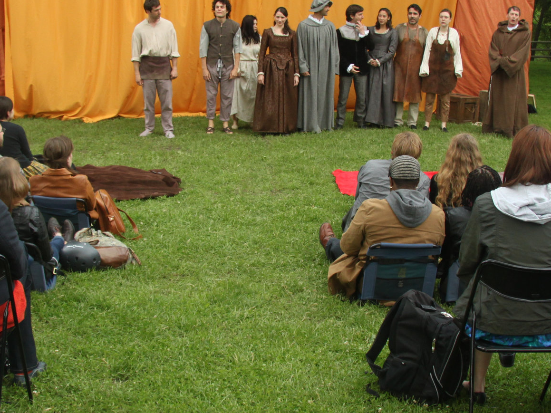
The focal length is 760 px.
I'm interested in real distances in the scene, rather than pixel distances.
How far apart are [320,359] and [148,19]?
7068mm

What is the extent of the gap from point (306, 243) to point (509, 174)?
8.43 feet

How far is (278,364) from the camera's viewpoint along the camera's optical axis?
3.88 meters

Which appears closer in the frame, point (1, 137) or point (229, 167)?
point (1, 137)

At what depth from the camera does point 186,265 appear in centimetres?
534

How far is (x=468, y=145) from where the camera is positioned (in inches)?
186

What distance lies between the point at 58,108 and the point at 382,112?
4832 millimetres

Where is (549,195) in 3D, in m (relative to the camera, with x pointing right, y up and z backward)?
(1.22, 0.05, -3.42)

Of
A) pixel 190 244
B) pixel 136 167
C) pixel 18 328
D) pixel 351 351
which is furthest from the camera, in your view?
pixel 136 167

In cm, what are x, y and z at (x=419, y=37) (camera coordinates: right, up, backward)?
(204, 241, -1087)

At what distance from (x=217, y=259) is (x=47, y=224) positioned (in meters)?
1.23

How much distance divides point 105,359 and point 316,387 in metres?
1.10

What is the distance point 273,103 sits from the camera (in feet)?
33.9

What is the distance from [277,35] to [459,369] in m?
7.52

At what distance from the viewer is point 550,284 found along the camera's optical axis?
3121mm

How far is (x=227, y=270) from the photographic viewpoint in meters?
5.29

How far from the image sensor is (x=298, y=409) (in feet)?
11.4

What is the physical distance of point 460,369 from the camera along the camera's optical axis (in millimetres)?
3528

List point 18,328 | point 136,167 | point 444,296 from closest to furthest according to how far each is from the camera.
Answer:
point 18,328
point 444,296
point 136,167

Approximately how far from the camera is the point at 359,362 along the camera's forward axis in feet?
12.9

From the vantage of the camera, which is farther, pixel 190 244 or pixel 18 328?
pixel 190 244

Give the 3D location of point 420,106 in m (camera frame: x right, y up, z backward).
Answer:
(2.23, 1.55, -11.77)

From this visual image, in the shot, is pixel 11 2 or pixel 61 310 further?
pixel 11 2
